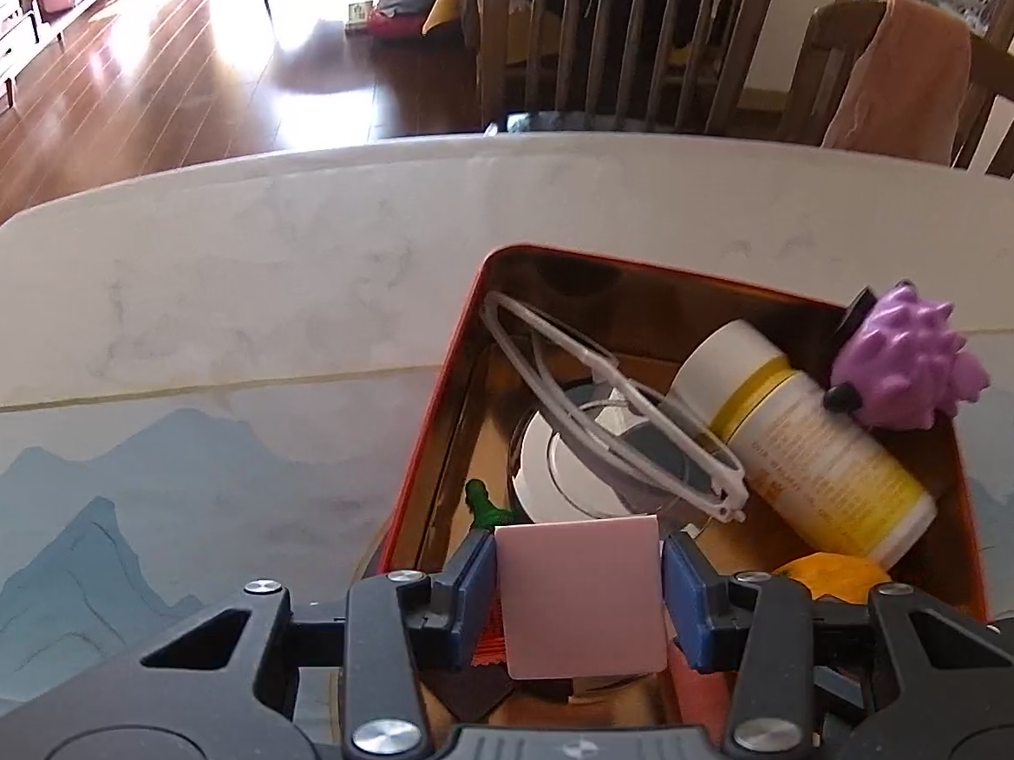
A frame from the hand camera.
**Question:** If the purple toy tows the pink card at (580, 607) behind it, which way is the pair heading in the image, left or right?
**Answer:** Right

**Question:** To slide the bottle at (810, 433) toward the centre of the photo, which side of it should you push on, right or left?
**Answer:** Right

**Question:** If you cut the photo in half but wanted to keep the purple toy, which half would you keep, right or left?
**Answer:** Right

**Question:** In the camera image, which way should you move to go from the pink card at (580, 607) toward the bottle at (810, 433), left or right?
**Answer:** Right

